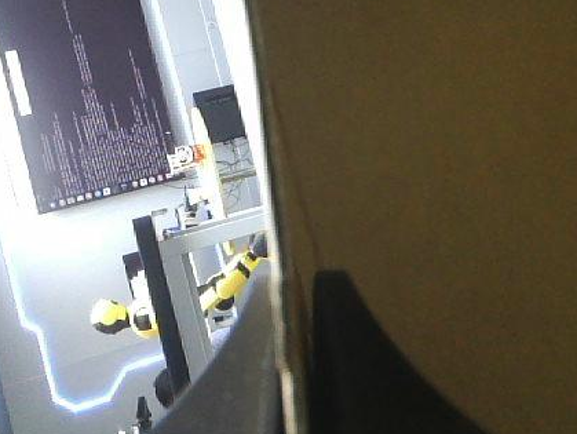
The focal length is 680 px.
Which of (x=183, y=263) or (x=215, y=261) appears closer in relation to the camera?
(x=183, y=263)

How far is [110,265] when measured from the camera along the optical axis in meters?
3.389

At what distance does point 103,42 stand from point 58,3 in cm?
27.4

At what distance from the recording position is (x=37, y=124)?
3.244 m

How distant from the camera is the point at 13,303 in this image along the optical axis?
3.344 m

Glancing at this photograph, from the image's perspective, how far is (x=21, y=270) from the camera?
3.332 m

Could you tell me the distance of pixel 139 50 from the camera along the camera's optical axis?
3278 millimetres

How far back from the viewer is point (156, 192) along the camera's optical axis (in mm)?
3391

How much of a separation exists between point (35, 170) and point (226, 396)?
11.201ft

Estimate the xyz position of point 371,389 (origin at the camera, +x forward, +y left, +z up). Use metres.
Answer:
(0.082, -0.010, -0.020)

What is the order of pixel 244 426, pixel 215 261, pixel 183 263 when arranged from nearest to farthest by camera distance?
pixel 244 426 < pixel 183 263 < pixel 215 261

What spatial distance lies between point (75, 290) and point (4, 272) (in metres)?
0.333

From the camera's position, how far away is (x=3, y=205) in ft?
10.762

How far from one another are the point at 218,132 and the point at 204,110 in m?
0.099

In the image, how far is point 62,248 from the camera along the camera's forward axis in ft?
10.974

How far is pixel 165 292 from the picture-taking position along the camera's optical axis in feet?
4.627

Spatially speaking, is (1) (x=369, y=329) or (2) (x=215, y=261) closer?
(1) (x=369, y=329)

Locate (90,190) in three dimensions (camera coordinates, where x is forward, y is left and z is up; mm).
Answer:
(3311, 957, 129)

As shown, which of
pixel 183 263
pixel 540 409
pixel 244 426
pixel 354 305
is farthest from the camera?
pixel 183 263

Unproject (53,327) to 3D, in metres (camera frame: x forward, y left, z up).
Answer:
(3.388, 1.131, -0.523)

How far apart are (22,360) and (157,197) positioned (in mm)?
988

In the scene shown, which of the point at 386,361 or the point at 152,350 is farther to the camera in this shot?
the point at 152,350

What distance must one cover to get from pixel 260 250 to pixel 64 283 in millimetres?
1519
